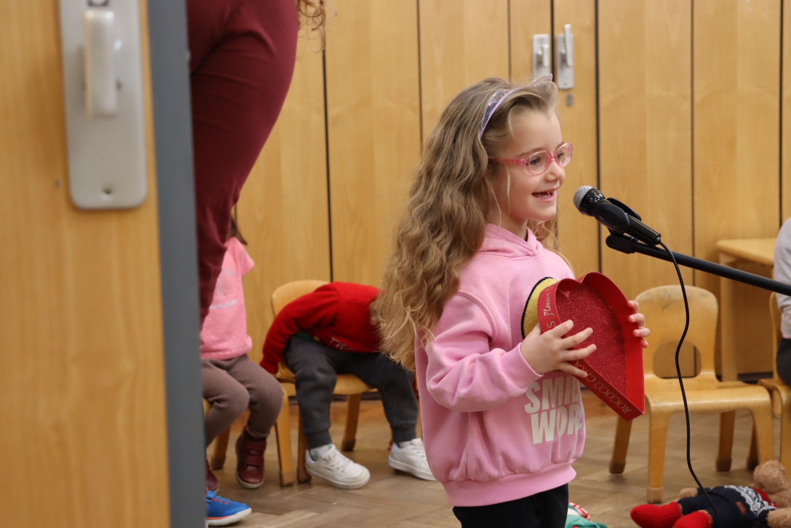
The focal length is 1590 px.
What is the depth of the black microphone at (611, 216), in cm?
226.4
